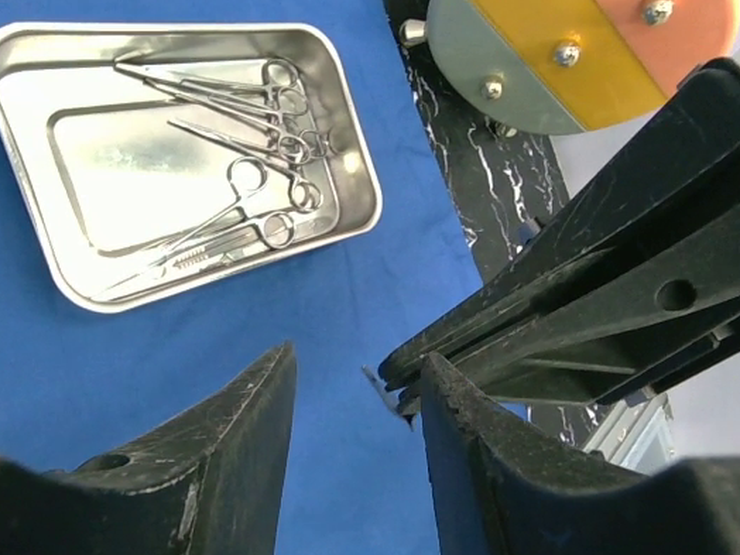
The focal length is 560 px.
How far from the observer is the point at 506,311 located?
16.2cm

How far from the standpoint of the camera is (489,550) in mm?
61

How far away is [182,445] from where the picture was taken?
8.0 cm

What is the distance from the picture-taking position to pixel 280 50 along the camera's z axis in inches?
16.96

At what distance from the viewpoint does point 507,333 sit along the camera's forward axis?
0.159m

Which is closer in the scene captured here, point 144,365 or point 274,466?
point 274,466

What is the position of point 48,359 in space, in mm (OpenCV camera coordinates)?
(-182, 47, 308)

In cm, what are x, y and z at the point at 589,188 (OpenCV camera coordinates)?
(6.4, -2.6, 16.2)

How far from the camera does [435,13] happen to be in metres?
0.483

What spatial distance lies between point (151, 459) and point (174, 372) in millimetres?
300

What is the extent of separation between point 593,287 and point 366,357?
0.299 meters

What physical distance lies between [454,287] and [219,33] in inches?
11.72

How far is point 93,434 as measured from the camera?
12.49 inches

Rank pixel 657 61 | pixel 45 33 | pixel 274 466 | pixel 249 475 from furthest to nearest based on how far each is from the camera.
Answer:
pixel 657 61, pixel 45 33, pixel 274 466, pixel 249 475

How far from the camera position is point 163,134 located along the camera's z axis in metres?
0.371

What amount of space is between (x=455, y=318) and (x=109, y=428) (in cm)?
25.3

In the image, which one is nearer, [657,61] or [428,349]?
[428,349]

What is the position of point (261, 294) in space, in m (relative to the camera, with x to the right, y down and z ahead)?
(-0.078, 0.012, 0.402)

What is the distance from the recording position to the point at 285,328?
411mm

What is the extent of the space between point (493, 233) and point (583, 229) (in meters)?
0.443

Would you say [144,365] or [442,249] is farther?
[442,249]

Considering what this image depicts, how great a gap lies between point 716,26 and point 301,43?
1.037 feet

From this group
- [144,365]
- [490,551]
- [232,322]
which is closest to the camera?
[490,551]
